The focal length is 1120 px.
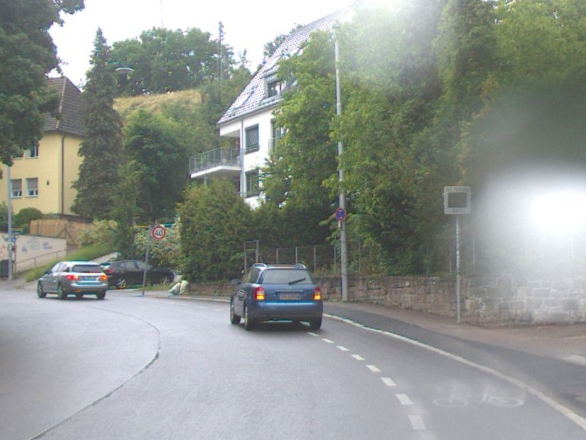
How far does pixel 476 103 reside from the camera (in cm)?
2822

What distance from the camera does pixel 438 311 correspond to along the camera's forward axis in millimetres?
28669

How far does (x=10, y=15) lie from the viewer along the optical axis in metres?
25.8

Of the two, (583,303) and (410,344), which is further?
(583,303)

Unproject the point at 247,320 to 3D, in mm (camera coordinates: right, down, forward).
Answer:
(-1088, 2356, 27846)

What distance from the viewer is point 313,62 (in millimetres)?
47430

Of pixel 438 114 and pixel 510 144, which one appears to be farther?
pixel 438 114

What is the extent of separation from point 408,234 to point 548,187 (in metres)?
5.21

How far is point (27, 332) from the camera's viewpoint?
27.9 meters

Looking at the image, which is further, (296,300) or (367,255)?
(367,255)

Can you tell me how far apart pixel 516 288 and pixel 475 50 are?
6099 mm

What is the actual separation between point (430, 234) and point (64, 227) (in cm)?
5405

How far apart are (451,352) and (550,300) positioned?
7772 millimetres

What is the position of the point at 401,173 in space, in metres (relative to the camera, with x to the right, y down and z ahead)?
(2.74, -1.13, 28.39)

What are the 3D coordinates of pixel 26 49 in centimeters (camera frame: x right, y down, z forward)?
(-583, -358, 2601)

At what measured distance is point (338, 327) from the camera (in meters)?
26.2

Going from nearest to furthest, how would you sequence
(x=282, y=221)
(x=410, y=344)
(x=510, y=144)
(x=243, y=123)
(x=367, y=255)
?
(x=410, y=344) < (x=510, y=144) < (x=367, y=255) < (x=282, y=221) < (x=243, y=123)

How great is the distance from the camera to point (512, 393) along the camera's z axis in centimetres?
1293

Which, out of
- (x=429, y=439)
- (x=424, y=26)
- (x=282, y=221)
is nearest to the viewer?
(x=429, y=439)

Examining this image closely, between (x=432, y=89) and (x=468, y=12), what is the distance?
4039 mm

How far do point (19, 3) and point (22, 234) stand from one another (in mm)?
48311

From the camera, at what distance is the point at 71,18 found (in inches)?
1094

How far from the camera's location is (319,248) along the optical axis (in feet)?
156
